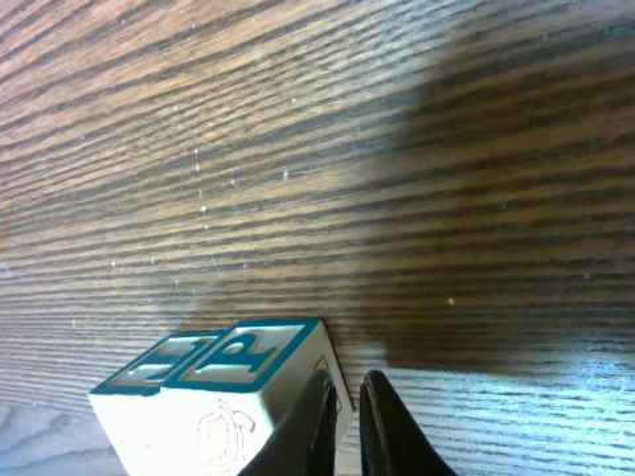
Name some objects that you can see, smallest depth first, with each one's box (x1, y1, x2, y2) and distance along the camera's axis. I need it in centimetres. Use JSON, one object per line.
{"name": "yellow and white wooden block", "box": [89, 319, 353, 476], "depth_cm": 9.2}
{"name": "white and blue letter block", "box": [89, 332, 224, 476], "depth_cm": 10.4}

